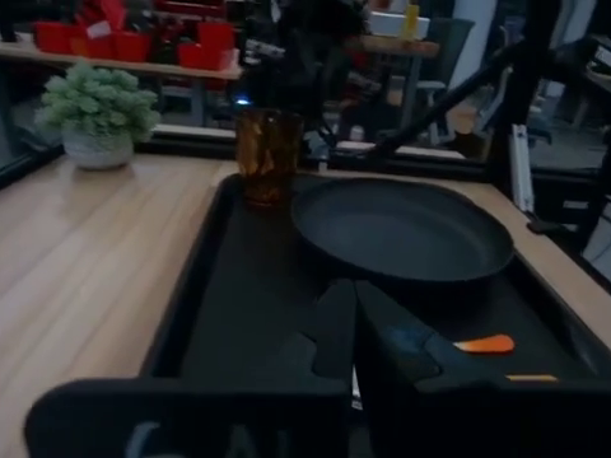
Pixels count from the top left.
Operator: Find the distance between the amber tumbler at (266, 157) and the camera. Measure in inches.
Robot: 20.9
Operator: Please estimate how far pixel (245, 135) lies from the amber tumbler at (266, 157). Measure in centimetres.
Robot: 3.8
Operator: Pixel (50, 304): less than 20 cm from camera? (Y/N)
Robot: N
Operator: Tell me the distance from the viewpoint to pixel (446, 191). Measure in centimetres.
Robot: 55.2
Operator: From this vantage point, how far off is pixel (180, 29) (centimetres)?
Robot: 225.6
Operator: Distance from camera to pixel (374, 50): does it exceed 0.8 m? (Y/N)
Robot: Y
